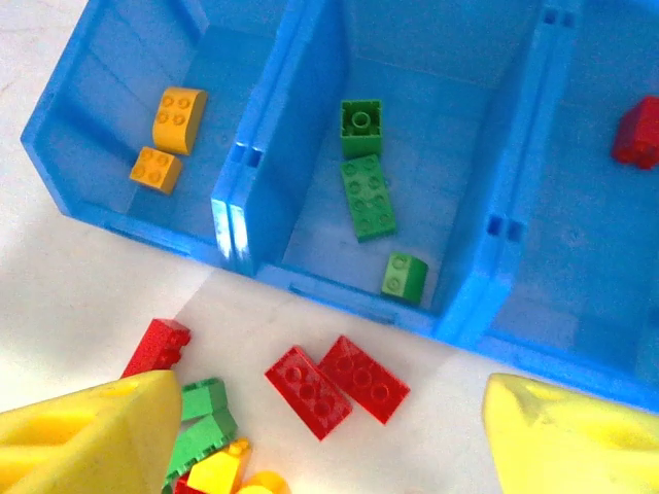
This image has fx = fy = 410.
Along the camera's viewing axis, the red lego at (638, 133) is 0.301 metres out.
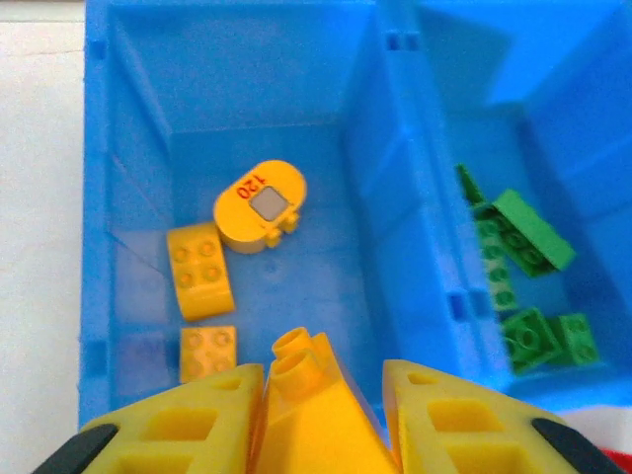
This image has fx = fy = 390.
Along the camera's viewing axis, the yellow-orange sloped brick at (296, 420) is 0.069 metres out.
